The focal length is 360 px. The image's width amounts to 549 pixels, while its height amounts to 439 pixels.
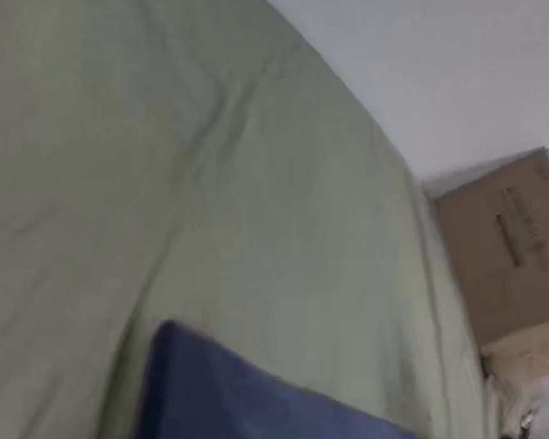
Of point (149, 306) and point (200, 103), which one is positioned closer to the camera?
point (149, 306)

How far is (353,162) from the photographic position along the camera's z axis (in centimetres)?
59.2

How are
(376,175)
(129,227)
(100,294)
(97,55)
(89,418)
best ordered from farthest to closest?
1. (376,175)
2. (97,55)
3. (129,227)
4. (100,294)
5. (89,418)

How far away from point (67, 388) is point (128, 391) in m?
0.028

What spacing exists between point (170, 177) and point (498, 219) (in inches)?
44.42

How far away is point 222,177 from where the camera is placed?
10.79 inches

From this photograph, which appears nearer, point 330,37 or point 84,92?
point 84,92

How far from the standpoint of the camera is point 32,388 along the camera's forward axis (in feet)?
0.341

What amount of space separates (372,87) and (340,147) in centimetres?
50.6

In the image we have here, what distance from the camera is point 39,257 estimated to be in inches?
5.36

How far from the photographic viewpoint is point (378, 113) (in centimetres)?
102.1

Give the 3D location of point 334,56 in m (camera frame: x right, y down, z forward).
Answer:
(0.148, -0.446, 0.903)

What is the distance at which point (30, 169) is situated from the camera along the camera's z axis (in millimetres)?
154

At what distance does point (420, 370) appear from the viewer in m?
0.404

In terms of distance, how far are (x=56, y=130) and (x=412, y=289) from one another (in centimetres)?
51.1

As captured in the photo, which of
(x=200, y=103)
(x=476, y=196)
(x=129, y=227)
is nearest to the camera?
(x=129, y=227)

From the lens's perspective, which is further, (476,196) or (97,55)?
(476,196)

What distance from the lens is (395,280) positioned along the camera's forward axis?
0.476 meters

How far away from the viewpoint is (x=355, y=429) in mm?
233

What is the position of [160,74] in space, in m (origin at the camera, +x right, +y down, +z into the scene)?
(-0.094, -0.126, 0.283)

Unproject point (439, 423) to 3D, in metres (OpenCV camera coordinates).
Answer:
(0.224, 0.265, 0.385)

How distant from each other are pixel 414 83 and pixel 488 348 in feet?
2.565

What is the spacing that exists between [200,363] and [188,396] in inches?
0.78
